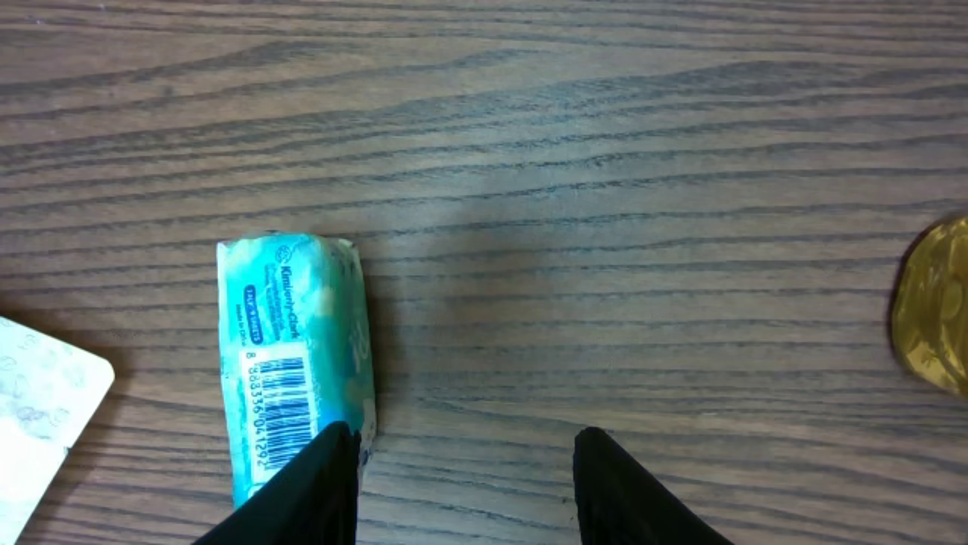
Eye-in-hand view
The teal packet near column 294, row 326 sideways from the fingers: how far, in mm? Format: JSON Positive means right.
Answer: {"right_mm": -45}
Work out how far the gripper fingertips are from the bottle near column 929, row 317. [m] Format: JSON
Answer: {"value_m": 0.150}
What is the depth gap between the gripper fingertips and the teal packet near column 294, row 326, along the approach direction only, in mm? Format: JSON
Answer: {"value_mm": 30}
